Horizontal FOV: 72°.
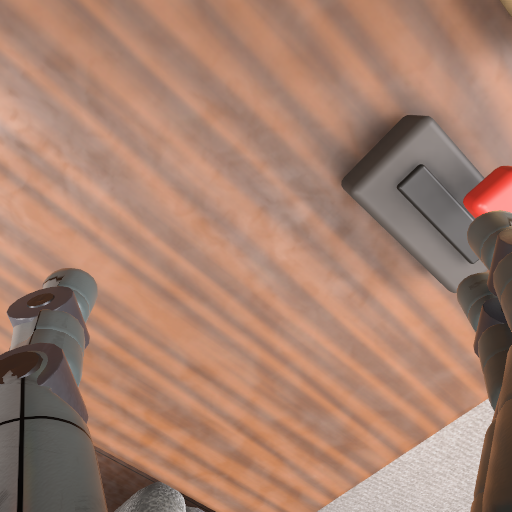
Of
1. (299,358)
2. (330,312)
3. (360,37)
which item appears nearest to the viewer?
(360,37)

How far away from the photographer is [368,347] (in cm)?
43.9

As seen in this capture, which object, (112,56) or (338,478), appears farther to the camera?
(338,478)

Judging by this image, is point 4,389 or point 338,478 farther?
point 338,478

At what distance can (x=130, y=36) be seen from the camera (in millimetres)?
309

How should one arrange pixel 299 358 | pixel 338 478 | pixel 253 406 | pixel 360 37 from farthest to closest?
pixel 338 478 → pixel 253 406 → pixel 299 358 → pixel 360 37

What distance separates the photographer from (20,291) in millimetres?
409

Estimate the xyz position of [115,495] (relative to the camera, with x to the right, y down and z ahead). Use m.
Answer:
(-0.692, 1.180, 1.735)

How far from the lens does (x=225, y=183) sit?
0.359 meters

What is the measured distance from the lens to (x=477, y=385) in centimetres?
46.3

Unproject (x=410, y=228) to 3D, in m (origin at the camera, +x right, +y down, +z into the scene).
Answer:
(0.142, -0.025, 0.323)

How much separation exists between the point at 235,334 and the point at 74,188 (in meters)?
0.242

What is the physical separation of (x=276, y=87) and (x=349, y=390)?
14.86 inches

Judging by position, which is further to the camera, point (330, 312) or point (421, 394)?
point (421, 394)

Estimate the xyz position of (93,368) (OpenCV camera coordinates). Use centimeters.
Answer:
(-20.9, 14.5, 45.3)

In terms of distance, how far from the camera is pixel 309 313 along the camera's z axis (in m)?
0.420

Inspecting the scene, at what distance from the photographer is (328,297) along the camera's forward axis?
411 millimetres

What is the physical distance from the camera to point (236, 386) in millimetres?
464

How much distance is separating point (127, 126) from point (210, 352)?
0.903 ft

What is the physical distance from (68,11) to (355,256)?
1.162 feet

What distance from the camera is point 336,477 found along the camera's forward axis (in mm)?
534

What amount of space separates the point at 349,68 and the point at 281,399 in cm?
39.7

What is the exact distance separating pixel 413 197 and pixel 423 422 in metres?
0.351
